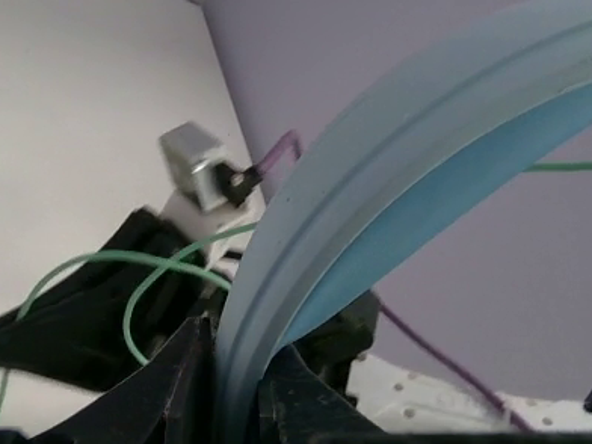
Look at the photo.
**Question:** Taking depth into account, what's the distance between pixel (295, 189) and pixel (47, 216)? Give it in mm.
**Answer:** About 507 mm.

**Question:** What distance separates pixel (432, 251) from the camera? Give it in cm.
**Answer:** About 81.2 cm.

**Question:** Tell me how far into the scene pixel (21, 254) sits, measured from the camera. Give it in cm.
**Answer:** About 51.4 cm.

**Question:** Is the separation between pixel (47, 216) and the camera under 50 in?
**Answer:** Yes.

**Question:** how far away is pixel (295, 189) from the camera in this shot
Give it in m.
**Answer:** About 0.104 m.

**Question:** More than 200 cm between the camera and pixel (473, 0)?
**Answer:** No.

